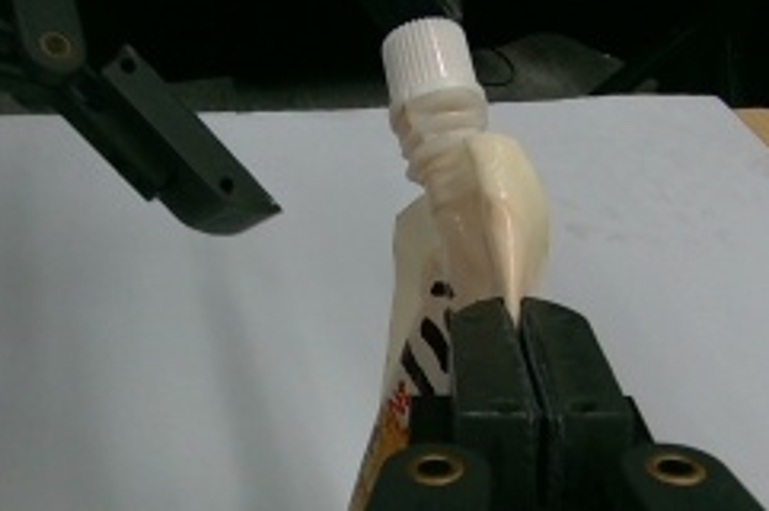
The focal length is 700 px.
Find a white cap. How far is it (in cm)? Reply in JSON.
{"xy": [425, 55], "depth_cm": 13.0}
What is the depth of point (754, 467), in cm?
29.6
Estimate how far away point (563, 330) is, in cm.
9.7
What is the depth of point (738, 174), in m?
0.447
